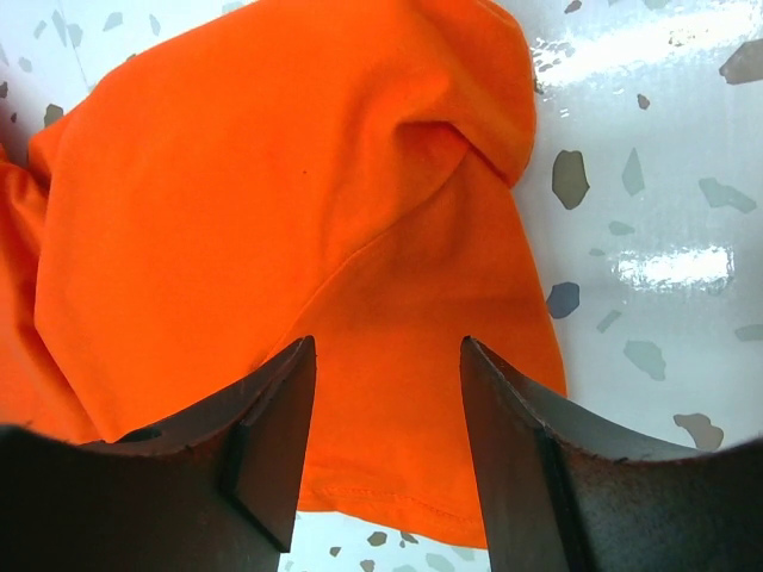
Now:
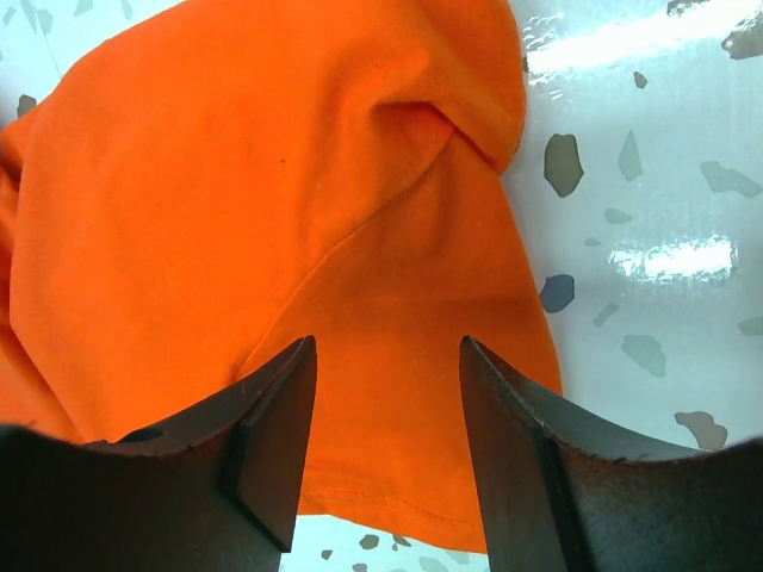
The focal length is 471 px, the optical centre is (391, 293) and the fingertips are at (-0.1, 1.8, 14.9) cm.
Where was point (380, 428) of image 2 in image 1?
[391, 427]
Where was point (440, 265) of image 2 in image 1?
[453, 272]
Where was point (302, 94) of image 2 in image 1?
[325, 110]
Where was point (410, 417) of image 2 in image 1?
[421, 417]
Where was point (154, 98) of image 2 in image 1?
[181, 111]
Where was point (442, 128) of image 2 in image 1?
[459, 145]
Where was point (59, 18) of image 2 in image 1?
[88, 32]
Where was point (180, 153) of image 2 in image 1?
[205, 163]
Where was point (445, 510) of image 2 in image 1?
[453, 507]
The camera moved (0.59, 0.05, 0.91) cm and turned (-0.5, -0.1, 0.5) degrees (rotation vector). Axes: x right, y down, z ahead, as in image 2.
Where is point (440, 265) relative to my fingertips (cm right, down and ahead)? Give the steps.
Same point in image 1: (453, 272)
Lens distortion: small
Corrected for the turn = (453, 272) rotated by (0.5, 0.1, -0.5) degrees = (454, 267)
Shift in x = 454 - 440 = 14 px
Pixels from centre = 454 - 391 = 63 px
Depth = (focal length * move right - pixels from centre * move ahead) / shift = (471 * 0.59 - 63 * 0.91) / 14 = (277.89 - 57.33) / 14 = 220.56 / 14 = 15.8 cm
Right of the camera = (x - centre x) * depth / focal length = (440 - 391) * 15.8 / 471 = 1.6 cm
Down from the camera = (y - centre y) * depth / focal length = (265 - 293) * 15.8 / 471 = -0.9 cm
From the fingertips = (right, down, depth) - fingertips = (1.6, -0.9, 15.8) - (-0.1, 1.8, 14.9) = (1.7, -2.7, 0.9) cm
Would closing now pinch that exact spot? no
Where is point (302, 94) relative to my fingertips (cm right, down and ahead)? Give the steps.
Same point in image 1: (325, 110)
Lens distortion: small
Corrected for the turn = (325, 110) rotated by (0.5, 0.1, -0.5) degrees = (324, 106)
Shift in x = 324 - 302 = 22 px
Pixels from centre = 324 - 391 = -67 px
Depth = (focal length * move right - pixels from centre * move ahead) / shift = (471 * 0.59 - (-67) * 0.91) / 22 = (277.89 - (-60.97)) / 22 = 338.86 / 22 = 15.4 cm
Right of the camera = (x - centre x) * depth / focal length = (302 - 391) * 15.4 / 471 = -2.9 cm
Down from the camera = (y - centre y) * depth / focal length = (94 - 293) * 15.4 / 471 = -6.5 cm
From the fingertips = (right, down, depth) - fingertips = (-2.9, -6.5, 15.4) - (-0.1, 1.8, 14.9) = (-2.8, -8.3, 0.5) cm
Would closing now pinch that exact spot? no
